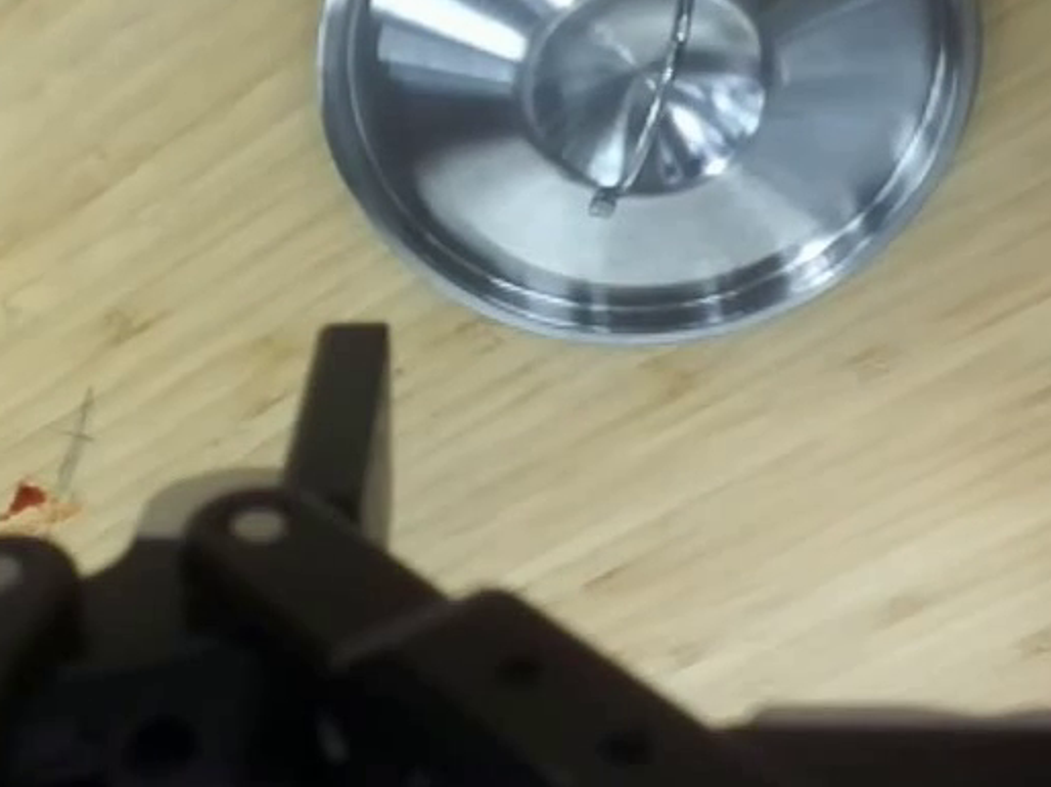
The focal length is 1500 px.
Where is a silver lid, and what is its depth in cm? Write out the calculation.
Location: (653, 41)
Edge pixels: (320, 72), (975, 29)
Size in the image = sqrt((975 - 320)**2 + (72 - 29)**2) = 656 px
Physical size ~ 11.8 cm
Depth = focal length * physical size / size in the image = 1500 * 11.8 / 656 = 27.0 cm
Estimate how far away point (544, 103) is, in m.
0.276
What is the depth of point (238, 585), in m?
0.108
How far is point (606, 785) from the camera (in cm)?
8.1
